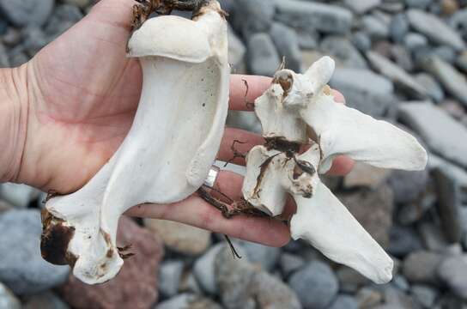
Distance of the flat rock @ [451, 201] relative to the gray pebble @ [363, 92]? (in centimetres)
Approximately 14 cm.
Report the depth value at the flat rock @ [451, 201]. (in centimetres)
Approximately 80 cm.
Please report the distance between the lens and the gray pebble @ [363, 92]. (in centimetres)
Approximately 86 cm.
